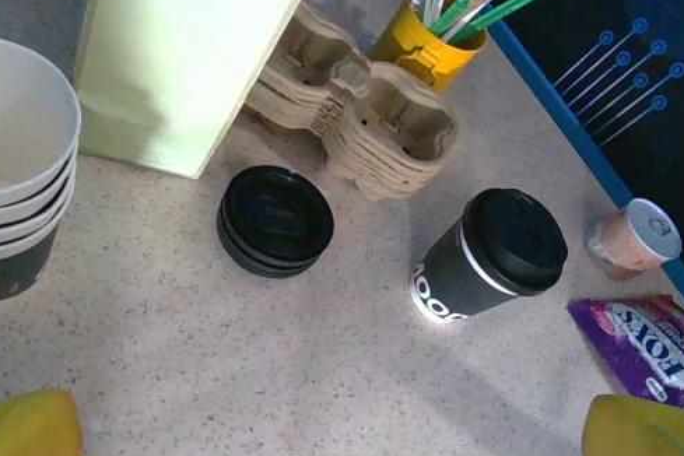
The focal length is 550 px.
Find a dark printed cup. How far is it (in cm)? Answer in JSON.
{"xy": [504, 252], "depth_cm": 38.8}
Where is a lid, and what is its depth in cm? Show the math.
Position in the image: (652, 224)
Opposite edges: (630, 204), (679, 253)
Apparent size = √((679 - 630)² + (253 - 204)²) = 69 px
Real size ≈ 7.4 cm
Distance from the camera = focal length × real size / apparent size = 550 × 7.4 / 69 = 59.0 cm
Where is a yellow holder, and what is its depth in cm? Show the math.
Position in the image: (407, 45)
Opposite edges: (387, 25), (466, 64)
Apparent size = √((466 - 387)² + (64 - 25)²) = 88 px
Real size ≈ 8.8 cm
Distance from the camera = focal length × real size / apparent size = 550 × 8.8 / 88 = 55.0 cm
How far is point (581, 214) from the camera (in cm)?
65.2
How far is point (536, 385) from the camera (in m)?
0.494
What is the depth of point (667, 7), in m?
0.649
